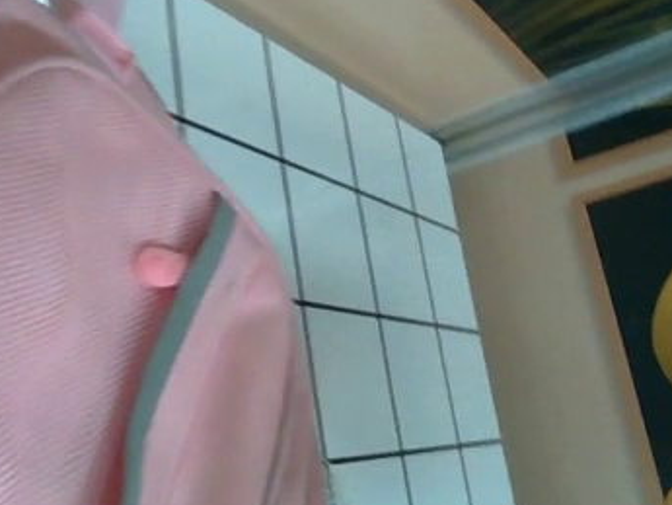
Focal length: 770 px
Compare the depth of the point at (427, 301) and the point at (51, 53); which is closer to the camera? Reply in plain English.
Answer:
From the camera's viewpoint, the closer of the point at (427, 301) and the point at (51, 53) is the point at (51, 53).
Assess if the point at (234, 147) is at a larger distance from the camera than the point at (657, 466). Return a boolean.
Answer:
false
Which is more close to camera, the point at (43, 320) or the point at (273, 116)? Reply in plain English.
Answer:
Looking at the point at (43, 320) and the point at (273, 116), the camera sits closer to the point at (43, 320).
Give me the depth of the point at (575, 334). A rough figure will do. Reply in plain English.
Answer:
Measured from the camera, the point at (575, 334) is 30 in away.
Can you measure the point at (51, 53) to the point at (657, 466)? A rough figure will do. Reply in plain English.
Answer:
distance from the point at (51, 53) to the point at (657, 466) is roughly 25 in
